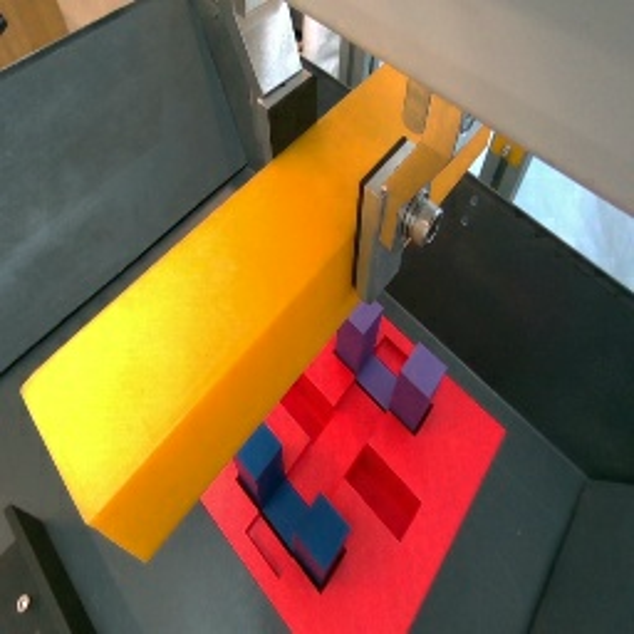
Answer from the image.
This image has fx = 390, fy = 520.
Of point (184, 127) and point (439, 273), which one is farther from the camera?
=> From the camera's viewpoint, the farther of point (439, 273) and point (184, 127) is point (184, 127).
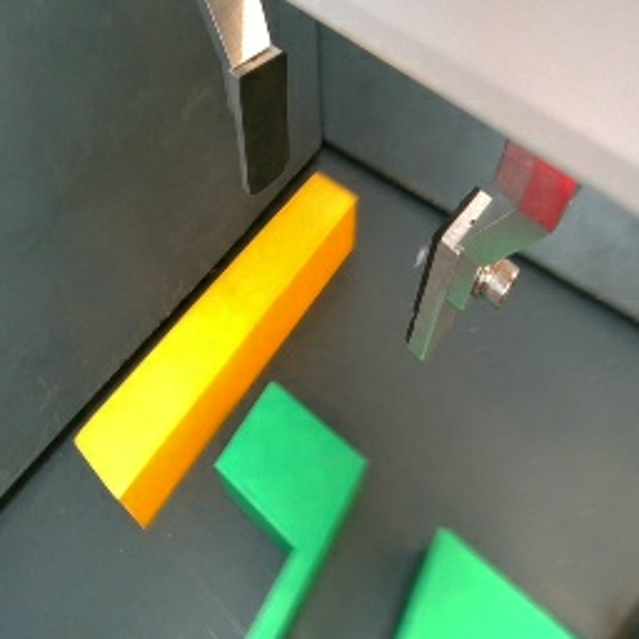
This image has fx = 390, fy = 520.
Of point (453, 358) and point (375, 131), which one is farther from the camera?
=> From the camera's viewpoint, the farther of point (375, 131) and point (453, 358) is point (375, 131).
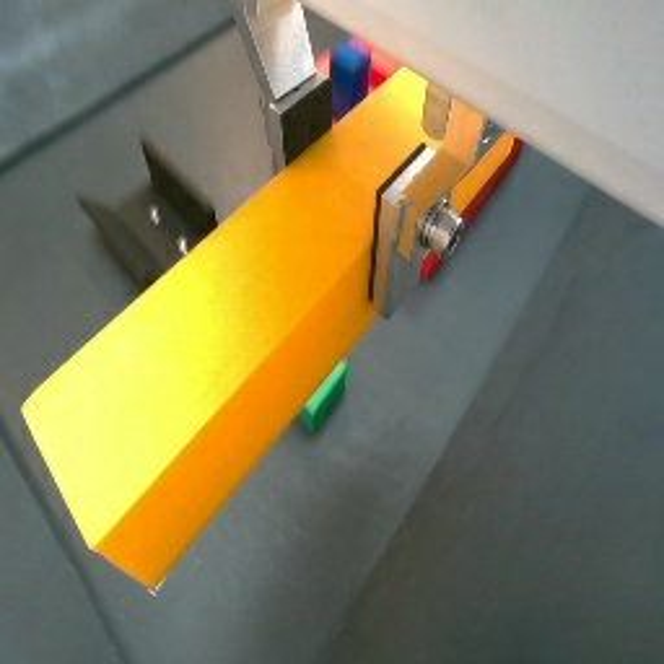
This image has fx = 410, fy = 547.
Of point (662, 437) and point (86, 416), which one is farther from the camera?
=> From the camera's viewpoint, the farther of point (86, 416) and point (662, 437) is point (662, 437).
